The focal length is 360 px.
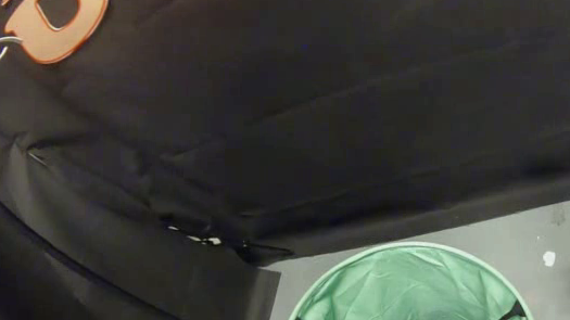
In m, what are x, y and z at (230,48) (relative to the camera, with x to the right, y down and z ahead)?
(-0.119, -0.239, 0.628)

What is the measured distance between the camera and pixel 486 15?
1.706 feet

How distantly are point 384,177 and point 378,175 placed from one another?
0.066ft

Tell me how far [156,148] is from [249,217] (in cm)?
35.5

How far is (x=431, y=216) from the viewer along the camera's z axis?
93.9 centimetres

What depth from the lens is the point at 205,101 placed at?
0.717 metres

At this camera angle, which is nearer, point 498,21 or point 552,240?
point 498,21

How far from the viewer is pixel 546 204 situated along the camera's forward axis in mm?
845

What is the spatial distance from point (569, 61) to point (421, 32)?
1.093 ft

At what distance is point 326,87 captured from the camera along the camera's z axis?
681 mm

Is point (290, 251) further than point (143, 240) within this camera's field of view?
Yes

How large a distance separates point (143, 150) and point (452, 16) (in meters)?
0.735

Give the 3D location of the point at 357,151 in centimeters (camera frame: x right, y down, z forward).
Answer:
(16.6, -2.3, 79.2)

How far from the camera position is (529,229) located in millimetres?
846

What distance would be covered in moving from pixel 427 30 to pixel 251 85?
1.141 ft

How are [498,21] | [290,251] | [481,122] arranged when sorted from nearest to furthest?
[498,21]
[481,122]
[290,251]

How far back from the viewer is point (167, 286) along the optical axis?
33.31 inches

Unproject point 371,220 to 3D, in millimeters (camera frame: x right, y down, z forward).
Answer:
(250, 200, 968)

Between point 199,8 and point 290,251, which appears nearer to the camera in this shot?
point 199,8

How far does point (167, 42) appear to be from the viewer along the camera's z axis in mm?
619

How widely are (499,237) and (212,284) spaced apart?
903 millimetres

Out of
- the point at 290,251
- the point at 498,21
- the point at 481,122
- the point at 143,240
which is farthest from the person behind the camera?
the point at 290,251

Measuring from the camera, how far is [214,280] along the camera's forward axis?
0.970 meters
